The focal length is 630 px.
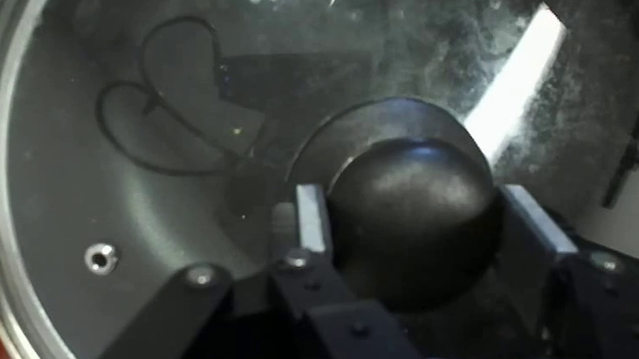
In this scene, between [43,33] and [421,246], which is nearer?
[421,246]

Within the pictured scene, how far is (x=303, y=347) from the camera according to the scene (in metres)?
0.108

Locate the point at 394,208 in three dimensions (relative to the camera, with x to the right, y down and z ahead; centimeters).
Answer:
(1.9, 0.7, 15.9)

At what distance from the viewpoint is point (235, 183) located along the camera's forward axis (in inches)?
8.07

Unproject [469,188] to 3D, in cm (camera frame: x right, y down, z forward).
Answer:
(3.8, 0.2, 16.2)

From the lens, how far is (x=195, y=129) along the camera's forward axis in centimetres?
20.1

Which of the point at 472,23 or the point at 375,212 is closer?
the point at 375,212

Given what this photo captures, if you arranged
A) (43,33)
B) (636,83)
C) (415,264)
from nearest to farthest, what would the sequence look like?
(415,264) → (43,33) → (636,83)

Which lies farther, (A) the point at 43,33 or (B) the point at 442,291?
(A) the point at 43,33

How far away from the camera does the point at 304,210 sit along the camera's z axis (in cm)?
15.2

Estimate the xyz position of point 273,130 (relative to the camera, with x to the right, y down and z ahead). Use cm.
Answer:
(-1.5, -1.6, 20.2)

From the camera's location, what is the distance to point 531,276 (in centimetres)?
14.6

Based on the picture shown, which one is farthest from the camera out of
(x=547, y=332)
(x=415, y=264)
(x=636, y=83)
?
(x=636, y=83)

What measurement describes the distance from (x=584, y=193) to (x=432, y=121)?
0.077 metres

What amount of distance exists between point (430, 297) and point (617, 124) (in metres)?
0.102

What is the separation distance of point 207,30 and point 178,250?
73mm

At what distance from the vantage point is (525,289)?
149 millimetres

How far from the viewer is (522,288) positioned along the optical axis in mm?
152

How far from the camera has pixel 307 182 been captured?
0.570 ft

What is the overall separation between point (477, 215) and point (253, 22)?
0.297ft

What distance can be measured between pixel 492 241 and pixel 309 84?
0.249ft

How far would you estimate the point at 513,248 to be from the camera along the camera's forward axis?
156mm

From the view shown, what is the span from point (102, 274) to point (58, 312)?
19 mm
